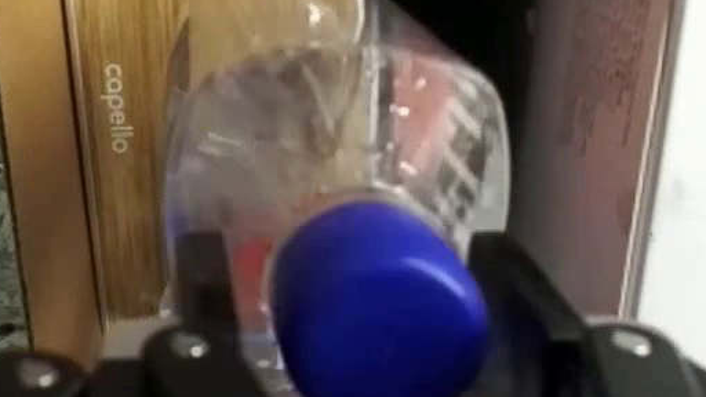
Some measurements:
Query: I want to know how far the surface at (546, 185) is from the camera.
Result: That's 36.3 cm.
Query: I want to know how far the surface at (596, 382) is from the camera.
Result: That's 12.4 cm.
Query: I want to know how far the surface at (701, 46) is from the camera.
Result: That's 27.2 cm.
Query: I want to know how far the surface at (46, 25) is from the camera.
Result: That's 27.2 cm.
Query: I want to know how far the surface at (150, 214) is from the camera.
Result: That's 32.6 cm.
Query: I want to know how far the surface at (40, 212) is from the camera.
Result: That's 25.2 cm.
